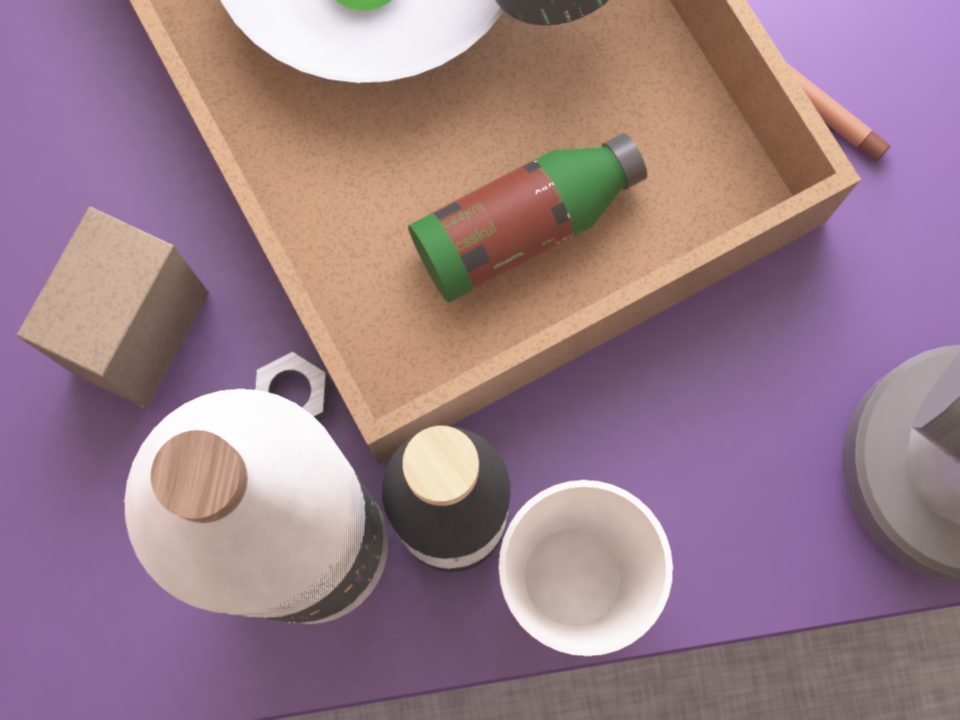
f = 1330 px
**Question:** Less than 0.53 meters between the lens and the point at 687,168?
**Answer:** No.

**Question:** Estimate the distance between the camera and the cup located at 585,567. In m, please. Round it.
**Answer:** 0.74 meters.

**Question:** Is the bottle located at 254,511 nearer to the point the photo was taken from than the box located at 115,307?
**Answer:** Yes.

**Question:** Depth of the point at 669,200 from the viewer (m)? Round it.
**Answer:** 0.79 meters.

